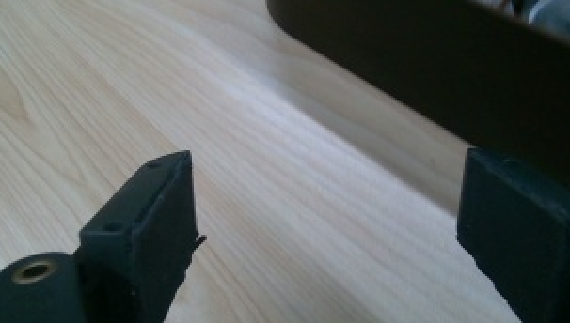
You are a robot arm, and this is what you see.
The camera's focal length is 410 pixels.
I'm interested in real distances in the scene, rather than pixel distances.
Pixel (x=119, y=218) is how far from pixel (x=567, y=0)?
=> It comes to 14.9cm.
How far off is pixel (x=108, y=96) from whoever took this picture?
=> Estimated at 19.5cm.
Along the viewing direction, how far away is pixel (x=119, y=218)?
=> It's 6.9cm away.
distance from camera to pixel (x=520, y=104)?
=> Looks like 13.5cm.
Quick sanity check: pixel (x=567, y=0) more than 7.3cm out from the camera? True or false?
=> True.
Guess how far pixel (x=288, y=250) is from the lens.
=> Depth: 15.1cm.
